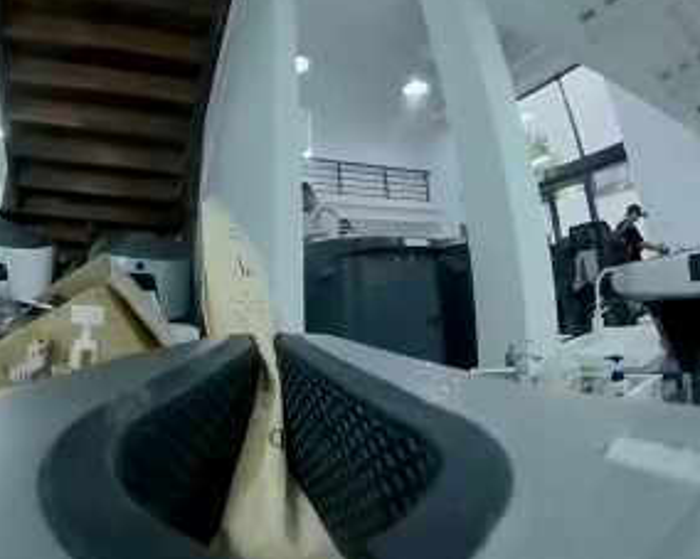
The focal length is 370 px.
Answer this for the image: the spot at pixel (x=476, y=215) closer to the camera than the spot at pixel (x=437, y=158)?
yes
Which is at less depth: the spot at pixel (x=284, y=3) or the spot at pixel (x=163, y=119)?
Should be the spot at pixel (x=284, y=3).
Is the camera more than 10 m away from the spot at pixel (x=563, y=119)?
no
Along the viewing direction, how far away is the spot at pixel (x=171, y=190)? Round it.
Depth: 2.5 m.
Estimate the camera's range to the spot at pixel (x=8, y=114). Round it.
It's about 1.5 m away.
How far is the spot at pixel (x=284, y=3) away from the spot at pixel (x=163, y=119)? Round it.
1.2 m
